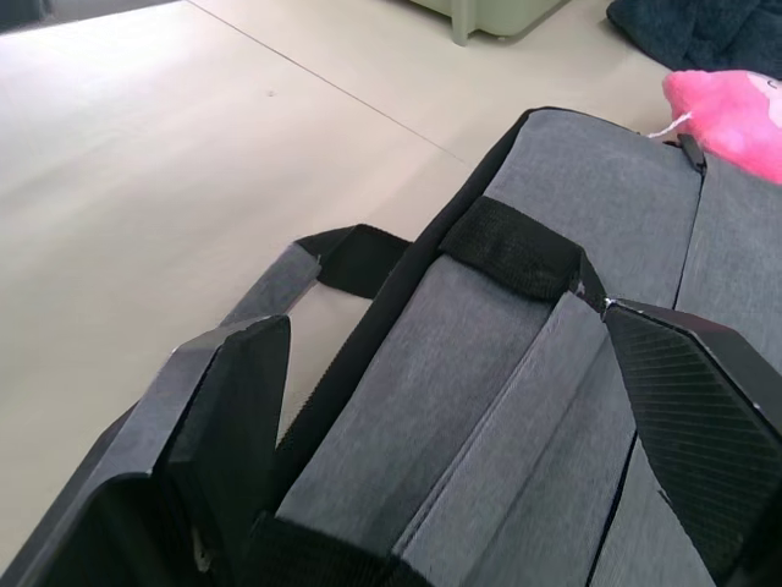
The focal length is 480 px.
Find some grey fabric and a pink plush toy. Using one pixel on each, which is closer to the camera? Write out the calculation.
Grey fabric: at (291, 274), depth ≈ 22.4 cm
Pink plush toy: at (728, 109), depth ≈ 25.6 cm
Depths: 22.4 < 25.6
Closer: grey fabric
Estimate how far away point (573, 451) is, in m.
0.139
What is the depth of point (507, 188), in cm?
20.7
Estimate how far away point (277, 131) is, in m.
0.297
